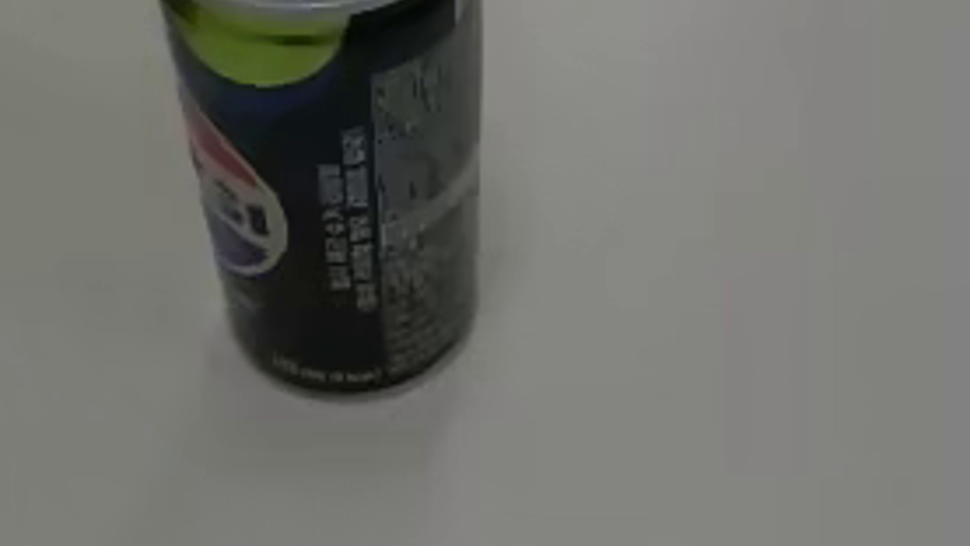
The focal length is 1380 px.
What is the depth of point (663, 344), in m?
0.283
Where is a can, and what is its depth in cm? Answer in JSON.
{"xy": [323, 8], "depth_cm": 19.9}
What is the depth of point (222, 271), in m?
0.265
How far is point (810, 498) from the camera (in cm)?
26.0
